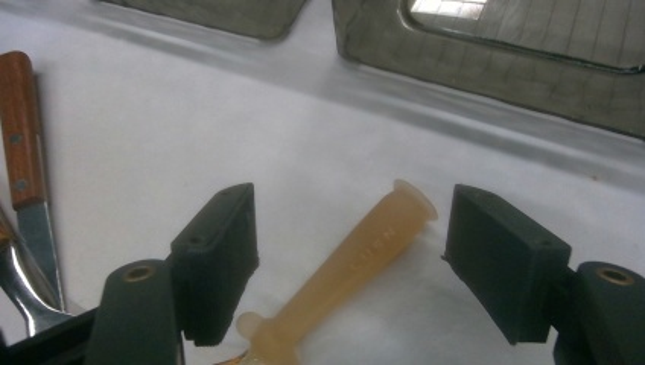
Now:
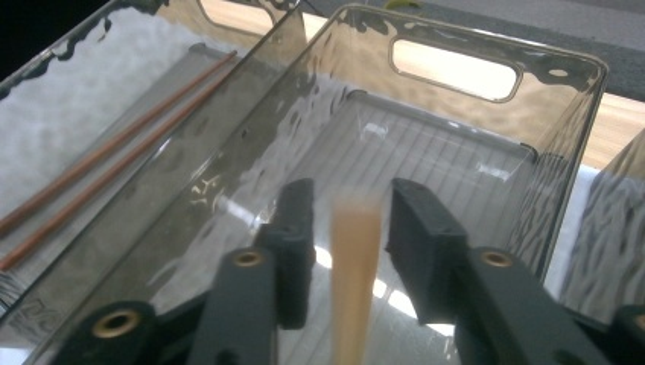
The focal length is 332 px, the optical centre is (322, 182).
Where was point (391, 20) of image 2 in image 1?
out of view
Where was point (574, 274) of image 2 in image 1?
out of view
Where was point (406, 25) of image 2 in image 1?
out of view
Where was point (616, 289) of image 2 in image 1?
out of view
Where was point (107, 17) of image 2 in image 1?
out of view
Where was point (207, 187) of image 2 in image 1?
out of view
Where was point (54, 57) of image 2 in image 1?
out of view
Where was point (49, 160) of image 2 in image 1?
out of view
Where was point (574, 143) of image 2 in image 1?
out of view
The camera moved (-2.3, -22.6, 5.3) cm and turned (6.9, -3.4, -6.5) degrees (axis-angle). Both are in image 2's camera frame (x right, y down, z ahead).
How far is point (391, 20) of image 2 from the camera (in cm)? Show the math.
Same point in image 1: out of view, so can't triangulate
Depth ≈ 21.4 cm
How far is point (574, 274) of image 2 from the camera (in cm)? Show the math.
Same point in image 1: out of view, so can't triangulate
Depth ≈ 17.7 cm
